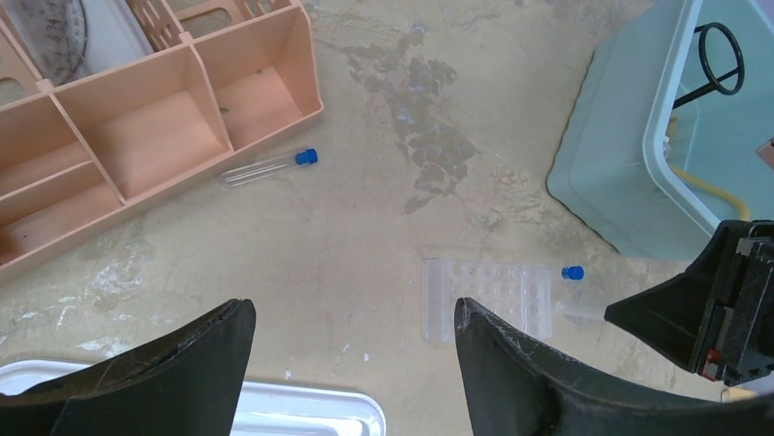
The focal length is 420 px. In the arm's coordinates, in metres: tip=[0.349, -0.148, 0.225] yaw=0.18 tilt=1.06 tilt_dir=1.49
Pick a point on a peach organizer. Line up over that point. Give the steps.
Peach organizer: at (97, 164)
Going straight down, the gripper lands at: (253, 308)
Error right in the picture: about -0.107 m
Error up in the picture: about 0.083 m
Picture right, in the arm's axes = (cos(yaw), sin(yaw)) = (cos(0.18), sin(0.18)) = (0.984, 0.179)
Picture up, in the arm's axes = (-sin(yaw), cos(yaw)) = (-0.179, 0.984)
Move = error right * picture right + error up * picture up = -0.107 * (0.984, 0.179) + 0.083 * (-0.179, 0.984) = (-0.120, 0.063) m
Target = tip + move = (0.349, -0.148) + (-0.120, 0.063) = (0.229, -0.085) m
Length of the move = sqrt((-0.120)^2 + 0.063^2) = 0.136 m
Already lined up (within 0.02 m)? 0.136 >= 0.02, so no
